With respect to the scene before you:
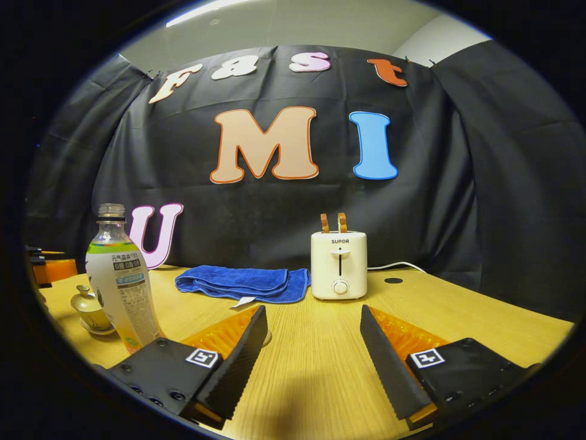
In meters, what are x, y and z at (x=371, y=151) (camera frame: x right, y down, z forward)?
(0.279, -0.288, 0.632)

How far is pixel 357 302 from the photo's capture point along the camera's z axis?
1.254 feet

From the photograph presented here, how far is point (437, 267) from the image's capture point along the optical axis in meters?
0.615

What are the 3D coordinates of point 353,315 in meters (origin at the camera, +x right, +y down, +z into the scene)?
(0.112, 0.211, 0.324)

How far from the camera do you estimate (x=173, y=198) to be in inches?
27.98

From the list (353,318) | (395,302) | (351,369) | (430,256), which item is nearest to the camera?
(351,369)

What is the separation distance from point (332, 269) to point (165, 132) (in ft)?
3.090

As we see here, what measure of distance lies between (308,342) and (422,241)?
61.7 cm

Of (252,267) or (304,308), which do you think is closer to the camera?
(304,308)

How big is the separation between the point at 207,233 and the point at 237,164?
0.314 metres

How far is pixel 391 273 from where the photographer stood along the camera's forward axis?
1.956 feet

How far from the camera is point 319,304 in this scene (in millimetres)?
392

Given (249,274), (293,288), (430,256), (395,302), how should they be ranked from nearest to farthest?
(395,302), (293,288), (249,274), (430,256)

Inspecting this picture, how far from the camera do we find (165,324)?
255 mm

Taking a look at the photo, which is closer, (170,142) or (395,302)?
(395,302)

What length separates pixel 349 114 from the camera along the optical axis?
0.630 metres

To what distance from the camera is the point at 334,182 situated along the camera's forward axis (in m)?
0.655

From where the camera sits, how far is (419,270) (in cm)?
57.3

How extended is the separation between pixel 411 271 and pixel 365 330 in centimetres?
61.6

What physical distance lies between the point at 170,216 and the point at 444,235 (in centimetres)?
111.8

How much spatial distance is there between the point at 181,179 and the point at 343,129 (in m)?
0.671

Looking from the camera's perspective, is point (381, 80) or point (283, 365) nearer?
point (283, 365)

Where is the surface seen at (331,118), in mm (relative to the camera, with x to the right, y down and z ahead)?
(133, -433, 631)
